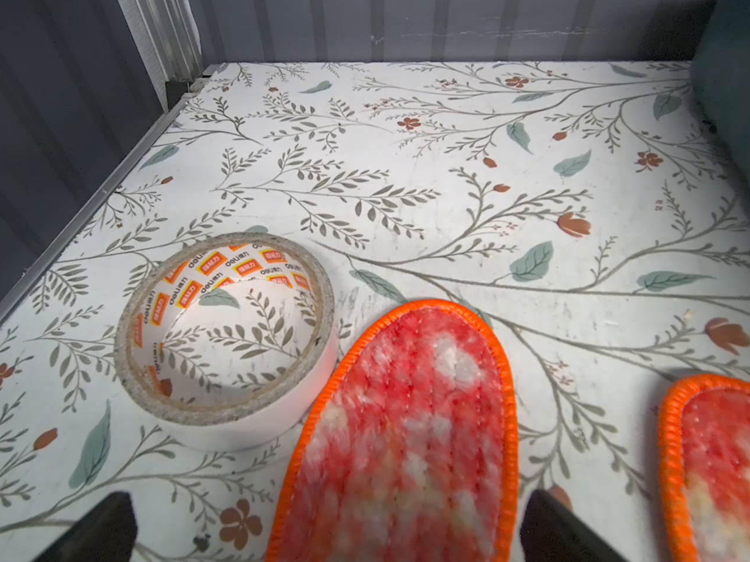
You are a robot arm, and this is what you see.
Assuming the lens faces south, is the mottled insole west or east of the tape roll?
West
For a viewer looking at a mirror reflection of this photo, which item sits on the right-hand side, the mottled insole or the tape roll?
The tape roll
